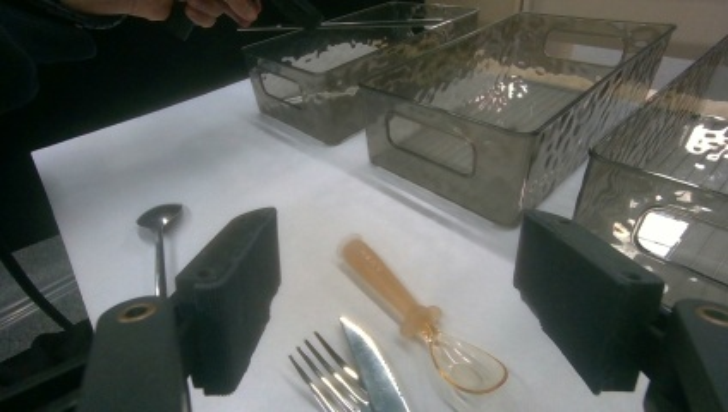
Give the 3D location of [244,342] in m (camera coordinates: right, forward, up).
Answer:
(-0.024, 0.075, -0.027)

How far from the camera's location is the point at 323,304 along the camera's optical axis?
0.23m

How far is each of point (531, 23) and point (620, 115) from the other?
16.4 cm

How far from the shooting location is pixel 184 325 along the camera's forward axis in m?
0.07

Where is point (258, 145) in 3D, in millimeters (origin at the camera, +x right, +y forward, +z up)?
(-113, 402, 66)

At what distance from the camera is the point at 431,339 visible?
7.90 inches

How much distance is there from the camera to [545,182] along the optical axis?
265mm

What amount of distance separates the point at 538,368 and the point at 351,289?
0.11 meters

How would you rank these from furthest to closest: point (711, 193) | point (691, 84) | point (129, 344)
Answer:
1. point (691, 84)
2. point (711, 193)
3. point (129, 344)

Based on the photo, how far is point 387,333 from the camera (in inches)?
8.30

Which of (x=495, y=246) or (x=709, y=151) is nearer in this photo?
(x=495, y=246)

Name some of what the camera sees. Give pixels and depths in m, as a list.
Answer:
- knife (373, 368): 0.192 m

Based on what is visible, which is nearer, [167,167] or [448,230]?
[448,230]

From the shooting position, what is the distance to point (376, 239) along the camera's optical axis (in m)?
0.27

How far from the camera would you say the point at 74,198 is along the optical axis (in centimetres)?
35.7

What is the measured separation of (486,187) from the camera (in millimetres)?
257

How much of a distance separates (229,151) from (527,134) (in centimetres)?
29.9

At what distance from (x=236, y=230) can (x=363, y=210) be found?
0.22 m
